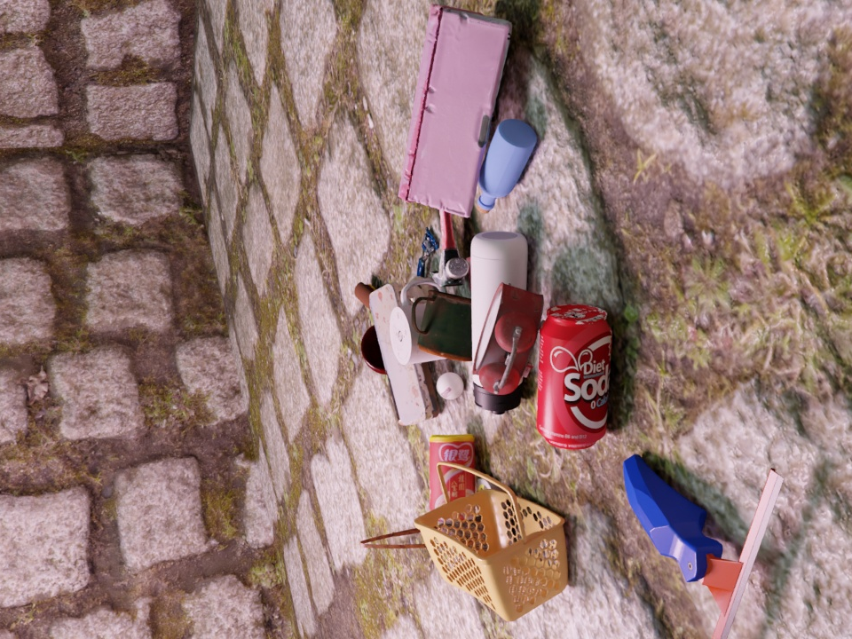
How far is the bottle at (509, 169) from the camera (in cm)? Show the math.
Edge pixels: (523, 121), (481, 209)
Actual size across the view ≈ 11.8 cm
Apparent size = √((523 − 481)² + (209 − 121)²) = 98 px
Focal length ≈ 810 px
Depth = focal length × actual size ÷ apparent size = 810 × 11.8 ÷ 98 = 97.5 cm
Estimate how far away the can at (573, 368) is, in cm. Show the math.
Edge pixels: (577, 304), (569, 449)
Actual size across the view ≈ 15.4 cm
Apparent size = √((577 − 569)² + (449 − 304)²) = 145 px
Depth = focal length × actual size ÷ apparent size = 810 × 15.4 ÷ 145 = 86.0 cm
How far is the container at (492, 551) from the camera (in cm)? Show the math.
Edge pixels: (422, 514), (559, 593)
Actual size across the view ≈ 19.9 cm
Apparent size = √((559 − 422)² + (593 − 514)²) = 158 px
Depth = focal length × actual size ÷ apparent size = 810 × 19.9 ÷ 158 = 102.0 cm
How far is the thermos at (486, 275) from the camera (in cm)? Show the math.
Edge pixels: (498, 230), (498, 414)
Actual size across the view ≈ 23.2 cm
Apparent size = 414 − 230 = 184 px
Depth = focal length × actual size ÷ apparent size = 810 × 23.2 ÷ 184 = 102.1 cm
